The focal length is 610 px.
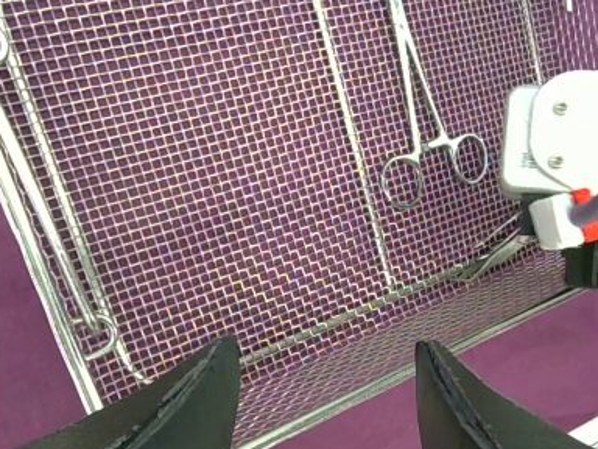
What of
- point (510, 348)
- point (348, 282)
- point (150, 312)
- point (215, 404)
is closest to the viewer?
point (215, 404)

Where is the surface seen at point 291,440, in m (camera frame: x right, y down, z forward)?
(-0.004, 0.122, 0.337)

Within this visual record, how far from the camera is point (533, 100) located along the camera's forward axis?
0.225 metres

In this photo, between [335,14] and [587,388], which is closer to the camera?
[335,14]

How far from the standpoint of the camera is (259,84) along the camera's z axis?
32.9cm

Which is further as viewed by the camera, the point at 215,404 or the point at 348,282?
the point at 348,282

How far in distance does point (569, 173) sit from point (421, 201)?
6.08 inches

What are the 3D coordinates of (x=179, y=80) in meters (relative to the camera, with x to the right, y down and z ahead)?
(-0.058, -0.070, 0.312)

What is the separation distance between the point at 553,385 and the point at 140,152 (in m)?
0.319

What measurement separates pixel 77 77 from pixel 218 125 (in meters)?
0.068

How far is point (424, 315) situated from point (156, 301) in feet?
0.513

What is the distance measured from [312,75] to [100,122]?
0.115 meters

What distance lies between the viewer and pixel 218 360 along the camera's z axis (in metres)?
0.127

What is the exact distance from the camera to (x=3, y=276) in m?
0.281

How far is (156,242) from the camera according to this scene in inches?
12.13

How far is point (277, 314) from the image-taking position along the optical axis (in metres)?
0.333

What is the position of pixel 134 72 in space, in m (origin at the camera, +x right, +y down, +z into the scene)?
(-0.078, -0.072, 0.306)

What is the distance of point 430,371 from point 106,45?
0.243 m

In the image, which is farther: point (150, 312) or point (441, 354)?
point (150, 312)

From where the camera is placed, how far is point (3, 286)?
0.281 m

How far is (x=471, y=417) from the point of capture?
3.55 inches

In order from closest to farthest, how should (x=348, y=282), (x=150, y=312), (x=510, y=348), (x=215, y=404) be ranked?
(x=215, y=404) < (x=150, y=312) < (x=348, y=282) < (x=510, y=348)

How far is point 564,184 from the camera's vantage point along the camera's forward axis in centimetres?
21.7
